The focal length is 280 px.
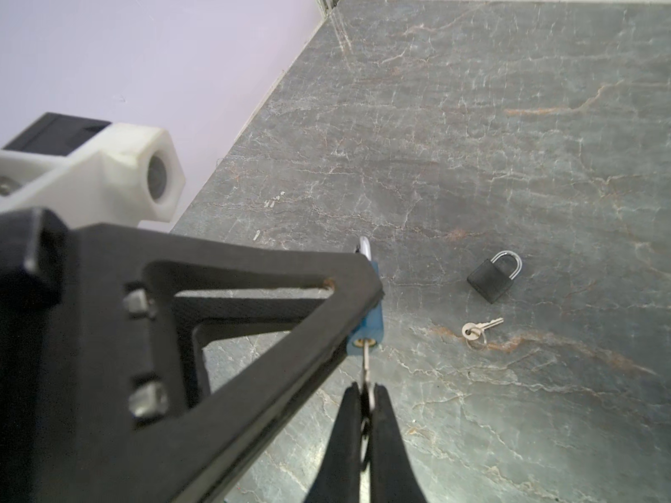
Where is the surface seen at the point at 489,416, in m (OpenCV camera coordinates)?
(0.133, 0.133, 0.236)

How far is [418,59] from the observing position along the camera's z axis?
1.378ft

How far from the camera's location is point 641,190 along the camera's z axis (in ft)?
0.800

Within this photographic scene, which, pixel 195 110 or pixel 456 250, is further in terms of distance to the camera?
pixel 195 110

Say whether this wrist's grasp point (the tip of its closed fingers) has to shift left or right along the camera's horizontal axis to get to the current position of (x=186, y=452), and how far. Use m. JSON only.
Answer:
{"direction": "left", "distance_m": 0.036}

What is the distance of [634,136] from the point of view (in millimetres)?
262

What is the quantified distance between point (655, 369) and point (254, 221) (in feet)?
1.485

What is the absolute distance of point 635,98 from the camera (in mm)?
274

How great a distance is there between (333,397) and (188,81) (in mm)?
495

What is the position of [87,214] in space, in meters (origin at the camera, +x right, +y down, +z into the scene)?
(-0.090, -0.013, 0.113)

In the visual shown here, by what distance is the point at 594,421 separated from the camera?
20.7 centimetres

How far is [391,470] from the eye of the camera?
0.203 ft

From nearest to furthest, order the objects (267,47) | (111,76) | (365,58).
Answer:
(111,76) → (365,58) → (267,47)

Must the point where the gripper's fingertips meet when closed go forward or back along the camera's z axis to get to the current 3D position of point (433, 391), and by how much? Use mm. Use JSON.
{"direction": "forward", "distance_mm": 164}

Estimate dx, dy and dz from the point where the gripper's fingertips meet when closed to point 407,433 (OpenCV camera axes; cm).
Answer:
(5.8, 10.8, 16.2)

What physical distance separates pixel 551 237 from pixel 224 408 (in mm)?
314

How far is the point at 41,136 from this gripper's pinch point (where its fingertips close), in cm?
15.0

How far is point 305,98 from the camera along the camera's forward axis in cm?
49.1

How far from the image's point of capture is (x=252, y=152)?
49.0 centimetres

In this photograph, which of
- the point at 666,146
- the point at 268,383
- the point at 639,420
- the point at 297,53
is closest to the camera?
the point at 268,383

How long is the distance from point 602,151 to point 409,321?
264 millimetres

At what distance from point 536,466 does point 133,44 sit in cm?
64.1

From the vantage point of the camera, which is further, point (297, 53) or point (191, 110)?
point (297, 53)

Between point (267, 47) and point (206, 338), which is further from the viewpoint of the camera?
point (267, 47)

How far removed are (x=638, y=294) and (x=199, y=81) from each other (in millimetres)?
629

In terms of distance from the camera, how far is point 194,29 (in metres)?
0.457

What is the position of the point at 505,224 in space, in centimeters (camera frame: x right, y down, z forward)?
(18.2, -2.8, 28.4)
